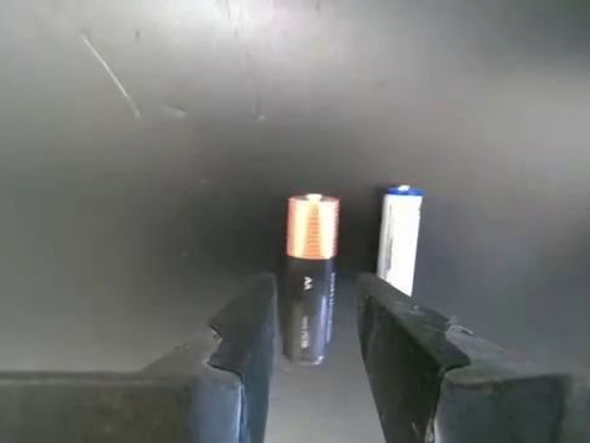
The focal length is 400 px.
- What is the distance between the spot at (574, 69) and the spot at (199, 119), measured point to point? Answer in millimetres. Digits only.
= 118
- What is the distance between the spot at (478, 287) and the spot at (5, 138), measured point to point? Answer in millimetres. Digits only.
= 161
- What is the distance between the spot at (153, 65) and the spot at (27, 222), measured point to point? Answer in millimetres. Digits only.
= 64
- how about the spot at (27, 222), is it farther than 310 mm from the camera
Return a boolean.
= false
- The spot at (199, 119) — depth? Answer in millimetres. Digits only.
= 123
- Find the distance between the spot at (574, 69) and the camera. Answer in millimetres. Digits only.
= 129
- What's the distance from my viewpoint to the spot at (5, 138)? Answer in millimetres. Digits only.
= 120
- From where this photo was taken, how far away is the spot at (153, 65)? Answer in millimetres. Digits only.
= 119
